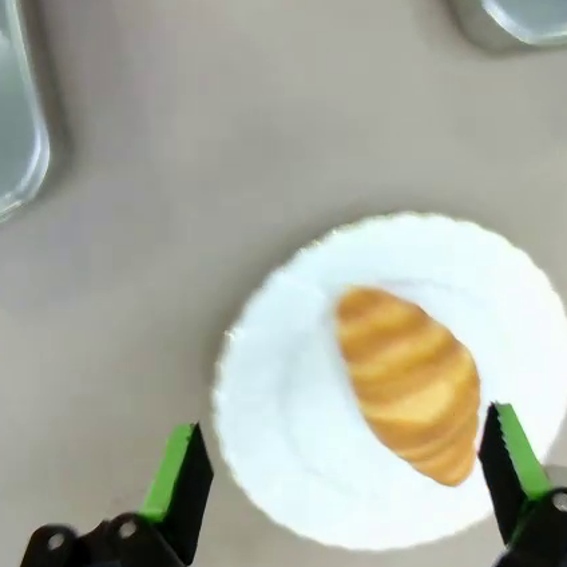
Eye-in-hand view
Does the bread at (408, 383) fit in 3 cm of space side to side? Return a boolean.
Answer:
false
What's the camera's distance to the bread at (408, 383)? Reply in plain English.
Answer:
In camera coordinates, the bread at (408, 383) has a depth of 24.1 cm.
